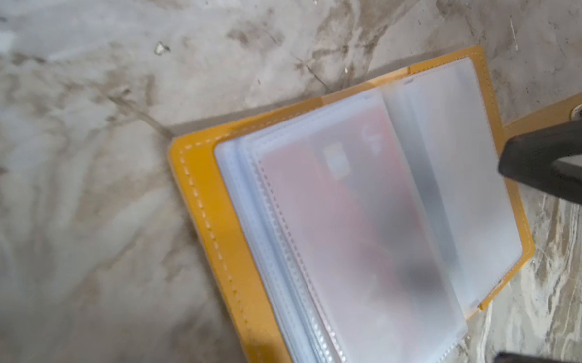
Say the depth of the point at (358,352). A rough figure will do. About 10 cm from the camera.
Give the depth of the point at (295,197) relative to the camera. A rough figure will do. Estimated at 10 cm.
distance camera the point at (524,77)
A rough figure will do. The camera is 20 cm from the point at (524,77).
